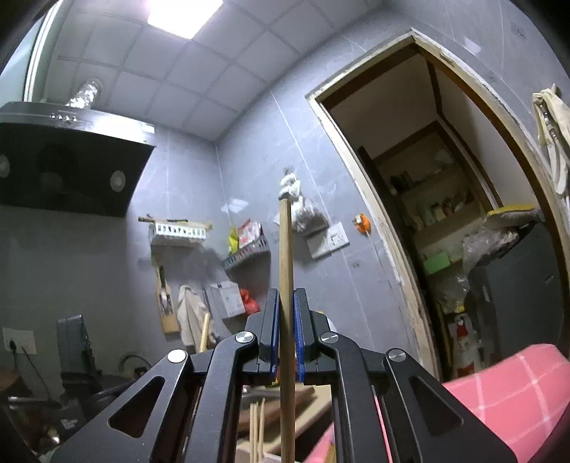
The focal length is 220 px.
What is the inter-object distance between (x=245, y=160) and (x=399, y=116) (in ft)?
4.941

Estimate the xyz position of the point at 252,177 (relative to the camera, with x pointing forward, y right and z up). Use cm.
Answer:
(119.4, -17.0, 33.9)

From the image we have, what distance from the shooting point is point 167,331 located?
0.742 metres

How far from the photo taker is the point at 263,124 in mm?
1179

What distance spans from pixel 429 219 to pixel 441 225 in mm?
130

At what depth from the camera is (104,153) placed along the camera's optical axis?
0.470 metres

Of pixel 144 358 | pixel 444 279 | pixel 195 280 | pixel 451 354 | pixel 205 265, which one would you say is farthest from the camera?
pixel 444 279

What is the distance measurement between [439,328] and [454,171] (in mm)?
1361

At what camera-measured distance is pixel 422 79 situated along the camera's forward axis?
1116 mm

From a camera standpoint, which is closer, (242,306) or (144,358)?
(144,358)

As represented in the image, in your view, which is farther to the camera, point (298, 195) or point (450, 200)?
point (450, 200)

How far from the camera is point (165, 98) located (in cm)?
100.7

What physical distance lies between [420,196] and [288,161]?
1.431 m

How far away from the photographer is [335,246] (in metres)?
0.840

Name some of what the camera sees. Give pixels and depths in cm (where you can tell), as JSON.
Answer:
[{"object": "darker wooden chopstick", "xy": [286, 256], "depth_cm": 13.2}, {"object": "range hood", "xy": [68, 167]}, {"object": "pink checked table", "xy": [499, 392]}]

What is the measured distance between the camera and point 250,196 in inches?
46.92

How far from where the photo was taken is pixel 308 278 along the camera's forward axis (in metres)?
0.914

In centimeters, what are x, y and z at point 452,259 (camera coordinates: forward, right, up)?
(146.9, 146.5, -18.3)
